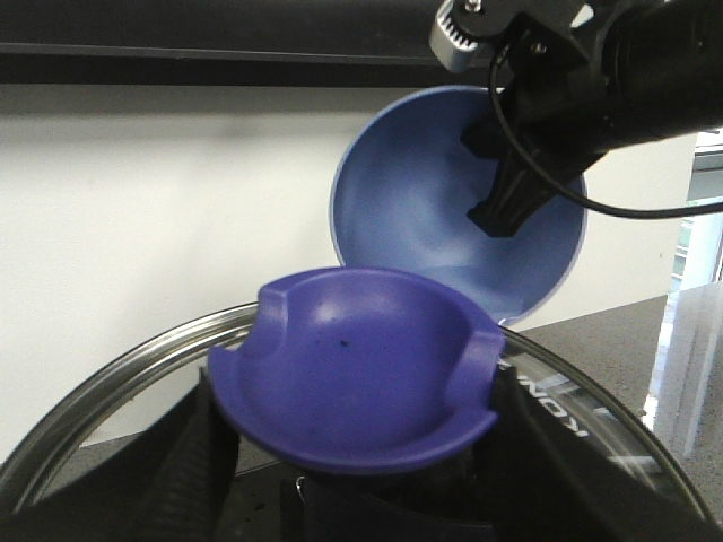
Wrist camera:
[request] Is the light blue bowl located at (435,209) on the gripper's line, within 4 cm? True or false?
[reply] False
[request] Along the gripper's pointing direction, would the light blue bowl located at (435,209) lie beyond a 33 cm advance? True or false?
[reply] False
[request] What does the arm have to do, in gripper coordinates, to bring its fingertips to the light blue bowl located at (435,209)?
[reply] Right 4.8 cm, down 2.5 cm and forward 23.0 cm
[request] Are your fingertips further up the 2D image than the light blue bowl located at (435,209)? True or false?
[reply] False
